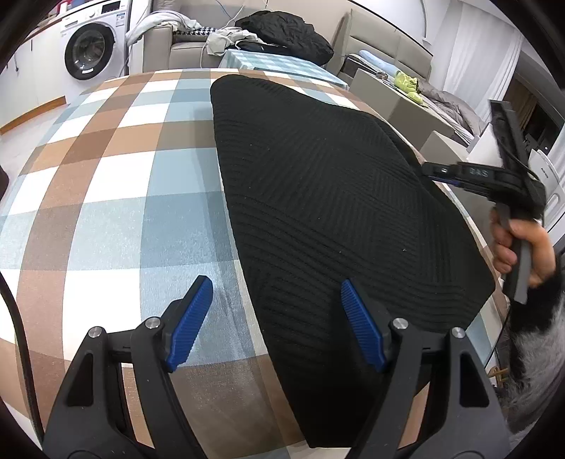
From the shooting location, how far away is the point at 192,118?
0.258 meters

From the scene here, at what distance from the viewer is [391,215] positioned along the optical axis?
0.588ft

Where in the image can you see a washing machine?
(90, 49)

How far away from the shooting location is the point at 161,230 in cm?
15.3

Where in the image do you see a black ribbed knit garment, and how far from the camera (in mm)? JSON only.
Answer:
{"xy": [328, 197], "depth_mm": 170}

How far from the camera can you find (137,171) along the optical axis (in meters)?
0.182

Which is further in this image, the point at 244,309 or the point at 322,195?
the point at 322,195

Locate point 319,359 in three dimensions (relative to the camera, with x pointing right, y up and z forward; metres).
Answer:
(0.026, -0.079, 0.105)

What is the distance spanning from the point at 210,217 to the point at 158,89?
1.044 ft

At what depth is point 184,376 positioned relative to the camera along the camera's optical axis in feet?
0.319

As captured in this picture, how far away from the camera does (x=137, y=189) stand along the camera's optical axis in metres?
0.170

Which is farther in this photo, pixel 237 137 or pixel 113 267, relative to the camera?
pixel 237 137

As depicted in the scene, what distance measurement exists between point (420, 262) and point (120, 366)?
0.214 metres

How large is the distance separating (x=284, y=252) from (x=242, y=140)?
0.362 feet

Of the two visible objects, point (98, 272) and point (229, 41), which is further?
point (229, 41)

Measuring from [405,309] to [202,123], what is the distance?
0.300m

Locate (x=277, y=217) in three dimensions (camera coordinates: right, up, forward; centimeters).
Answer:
(0.2, 0.3, 15.0)

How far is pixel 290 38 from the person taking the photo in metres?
1.271

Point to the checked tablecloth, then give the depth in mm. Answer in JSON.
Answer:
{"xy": [117, 197], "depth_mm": 159}

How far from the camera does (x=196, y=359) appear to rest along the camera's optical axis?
106 mm
